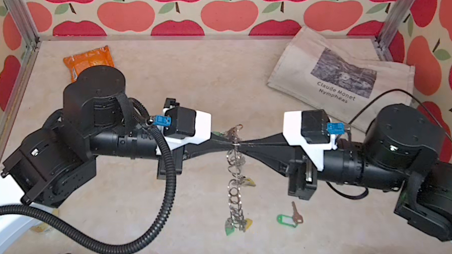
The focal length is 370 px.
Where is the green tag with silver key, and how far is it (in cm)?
(293, 221), 84.9 cm
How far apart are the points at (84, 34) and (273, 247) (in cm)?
88.9
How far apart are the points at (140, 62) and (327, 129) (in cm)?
84.0
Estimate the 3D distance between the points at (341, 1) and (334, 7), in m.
0.03
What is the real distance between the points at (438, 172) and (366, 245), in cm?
47.1
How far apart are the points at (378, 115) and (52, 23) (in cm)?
109.0
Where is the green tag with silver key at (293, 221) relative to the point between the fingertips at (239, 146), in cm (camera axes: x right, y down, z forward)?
17.0, 24.0, 33.5
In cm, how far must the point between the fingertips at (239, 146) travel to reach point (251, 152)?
1.9
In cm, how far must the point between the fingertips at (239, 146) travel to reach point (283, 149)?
6.5
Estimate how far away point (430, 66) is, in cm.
103.2
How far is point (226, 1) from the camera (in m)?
1.18
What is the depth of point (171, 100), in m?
0.49
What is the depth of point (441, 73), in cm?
99.0
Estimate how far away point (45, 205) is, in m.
0.43
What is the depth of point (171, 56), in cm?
119.7
